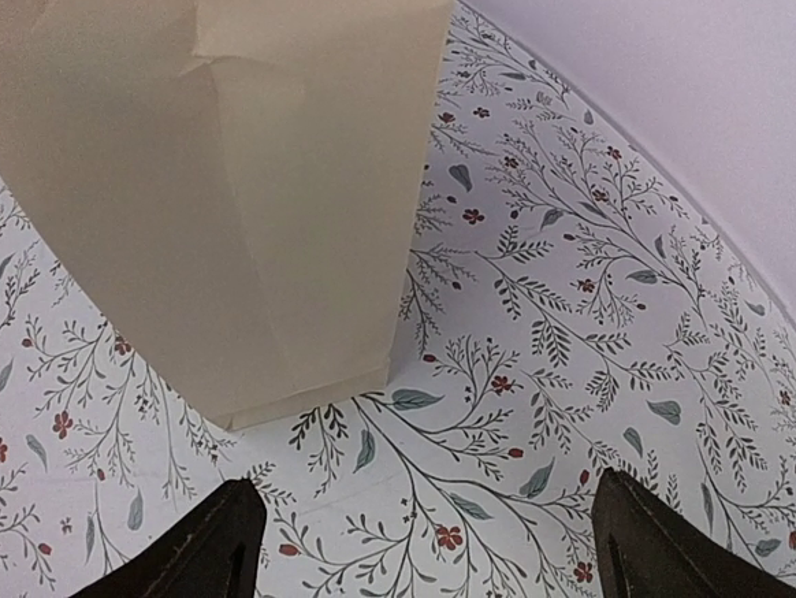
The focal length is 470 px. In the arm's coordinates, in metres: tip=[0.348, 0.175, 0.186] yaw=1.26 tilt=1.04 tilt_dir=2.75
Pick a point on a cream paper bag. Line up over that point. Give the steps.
Cream paper bag: at (205, 118)
Where the gripper would land: (382, 528)
Offset right in the image ≈ -0.054 m
Offset up in the image ≈ 0.074 m
Image right, in the arm's axes = (cos(yaw), sin(yaw)) = (cos(1.26), sin(1.26)) = (0.306, 0.952)
Image up, in the arm's axes = (-sin(yaw), cos(yaw)) = (-0.952, 0.306)
Move = offset right × image right + offset up × image up = -0.054 × (0.306, 0.952) + 0.074 × (-0.952, 0.306) = (-0.087, -0.029) m
Goal = tip + move = (0.348, 0.175) + (-0.087, -0.029) = (0.261, 0.146) m
Length of the move = √((-0.087)² + (-0.029)²) = 0.092 m
Already lined up (within 0.02 m)? 0.092 ≥ 0.02, so no
